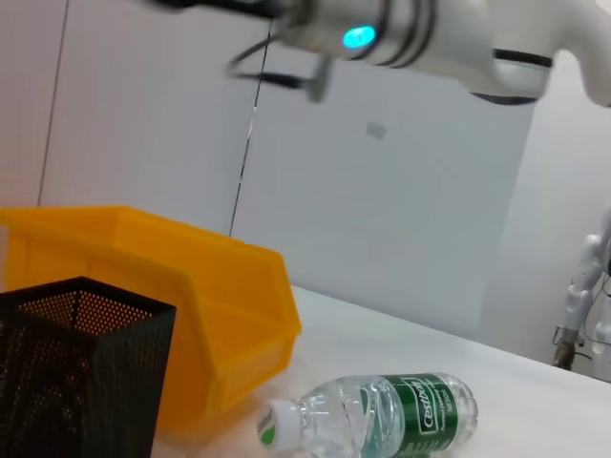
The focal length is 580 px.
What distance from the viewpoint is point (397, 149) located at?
2.785ft

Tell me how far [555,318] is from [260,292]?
7.744 ft

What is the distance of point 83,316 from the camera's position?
36.8 cm

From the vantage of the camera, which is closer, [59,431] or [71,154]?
[59,431]

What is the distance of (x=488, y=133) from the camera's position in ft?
2.652

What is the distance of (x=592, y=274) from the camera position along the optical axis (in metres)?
2.262

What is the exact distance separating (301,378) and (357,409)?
0.517ft

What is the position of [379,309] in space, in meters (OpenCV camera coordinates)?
(0.121, 0.118, 0.874)

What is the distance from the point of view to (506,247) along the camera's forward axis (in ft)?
8.510

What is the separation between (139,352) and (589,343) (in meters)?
2.372

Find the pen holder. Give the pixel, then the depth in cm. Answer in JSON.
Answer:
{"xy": [75, 371], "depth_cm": 28.7}

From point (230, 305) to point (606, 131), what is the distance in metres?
2.357

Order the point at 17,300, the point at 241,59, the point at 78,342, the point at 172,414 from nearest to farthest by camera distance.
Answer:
the point at 78,342
the point at 17,300
the point at 172,414
the point at 241,59

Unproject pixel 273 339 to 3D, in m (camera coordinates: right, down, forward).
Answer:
(-0.020, 0.087, 0.469)

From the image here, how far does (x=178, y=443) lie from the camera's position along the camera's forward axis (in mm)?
407

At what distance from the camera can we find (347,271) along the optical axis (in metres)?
0.886

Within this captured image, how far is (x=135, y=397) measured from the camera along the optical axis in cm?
32.6

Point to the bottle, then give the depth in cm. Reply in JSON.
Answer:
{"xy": [383, 416], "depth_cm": 41.4}

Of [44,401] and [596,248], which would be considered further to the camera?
[596,248]
